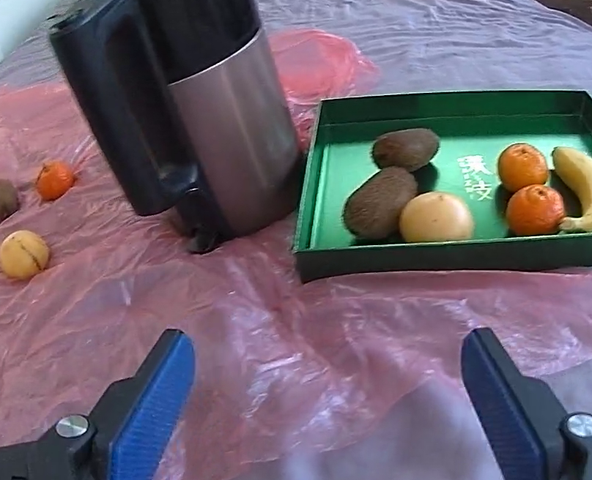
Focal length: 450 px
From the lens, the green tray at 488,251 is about 0.279 m away.
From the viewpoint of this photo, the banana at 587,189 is 0.300 m away.
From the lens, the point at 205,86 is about 0.294 m away.
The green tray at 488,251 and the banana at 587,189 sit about 0.114 m from each other.
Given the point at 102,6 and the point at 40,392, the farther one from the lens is the point at 40,392.
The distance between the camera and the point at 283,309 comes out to 0.298 m.
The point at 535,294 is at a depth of 0.251 m.
